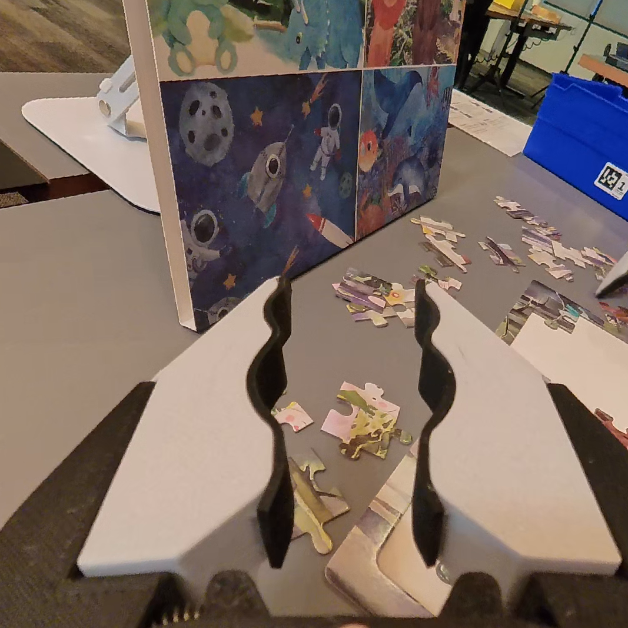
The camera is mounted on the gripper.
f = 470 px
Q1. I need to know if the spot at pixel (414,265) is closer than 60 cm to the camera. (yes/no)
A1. yes

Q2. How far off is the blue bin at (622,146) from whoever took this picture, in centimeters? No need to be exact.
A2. ~54 cm

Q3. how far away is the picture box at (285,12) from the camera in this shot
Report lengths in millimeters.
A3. ~225 mm

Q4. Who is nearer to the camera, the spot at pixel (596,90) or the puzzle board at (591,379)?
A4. the puzzle board at (591,379)

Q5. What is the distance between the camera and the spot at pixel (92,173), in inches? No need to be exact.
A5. ~13 in

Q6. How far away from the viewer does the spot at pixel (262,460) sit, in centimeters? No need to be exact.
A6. ~8 cm

